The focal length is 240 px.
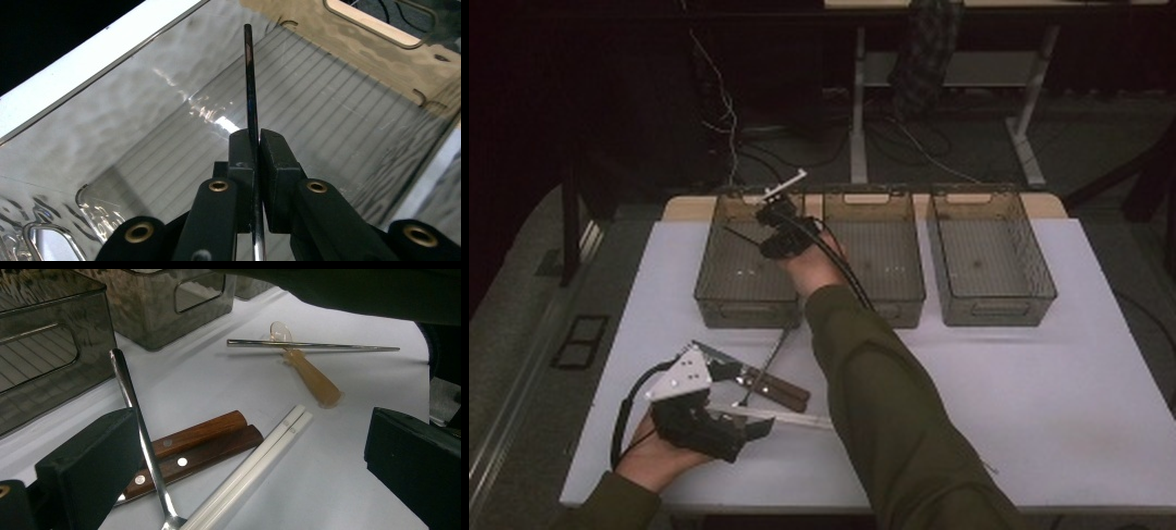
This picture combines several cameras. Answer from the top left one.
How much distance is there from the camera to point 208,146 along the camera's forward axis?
7.44 inches

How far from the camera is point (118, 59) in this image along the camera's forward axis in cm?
13.7

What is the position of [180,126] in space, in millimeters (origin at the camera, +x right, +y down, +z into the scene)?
(-41, -4, 198)

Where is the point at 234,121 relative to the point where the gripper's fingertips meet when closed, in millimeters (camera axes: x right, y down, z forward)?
(-5, -16, 84)

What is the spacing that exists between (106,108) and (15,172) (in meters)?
0.059

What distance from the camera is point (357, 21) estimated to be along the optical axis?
19.4 cm

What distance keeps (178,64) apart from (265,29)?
10.3 cm

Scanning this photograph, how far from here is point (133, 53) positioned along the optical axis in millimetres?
141

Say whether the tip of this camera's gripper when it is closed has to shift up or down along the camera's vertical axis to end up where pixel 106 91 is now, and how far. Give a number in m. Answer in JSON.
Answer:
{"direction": "up", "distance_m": 0.032}

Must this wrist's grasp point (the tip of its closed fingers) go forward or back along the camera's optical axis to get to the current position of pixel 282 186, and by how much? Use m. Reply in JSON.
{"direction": "back", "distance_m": 0.039}

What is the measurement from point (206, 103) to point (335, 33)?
0.133 m

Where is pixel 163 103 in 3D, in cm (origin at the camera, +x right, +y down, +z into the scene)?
(-5.3, -2.2, 19.0)

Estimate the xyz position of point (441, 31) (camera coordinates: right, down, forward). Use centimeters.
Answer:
(14.0, -6.6, 15.6)

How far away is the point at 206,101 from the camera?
8.15 inches

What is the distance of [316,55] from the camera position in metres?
0.219

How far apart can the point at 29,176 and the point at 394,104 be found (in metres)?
0.263

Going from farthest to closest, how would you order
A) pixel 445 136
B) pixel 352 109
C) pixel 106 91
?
pixel 352 109
pixel 106 91
pixel 445 136

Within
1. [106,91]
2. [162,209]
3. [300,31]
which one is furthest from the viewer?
[300,31]

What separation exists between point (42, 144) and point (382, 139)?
0.748ft

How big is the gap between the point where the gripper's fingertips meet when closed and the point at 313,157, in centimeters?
8.7

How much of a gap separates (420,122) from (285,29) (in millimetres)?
143

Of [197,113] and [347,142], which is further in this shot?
[197,113]

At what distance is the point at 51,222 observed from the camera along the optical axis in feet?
0.442

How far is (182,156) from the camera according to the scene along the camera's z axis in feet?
0.615

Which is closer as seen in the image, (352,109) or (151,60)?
(151,60)

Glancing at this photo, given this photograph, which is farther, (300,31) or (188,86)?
(300,31)

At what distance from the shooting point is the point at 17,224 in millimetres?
112
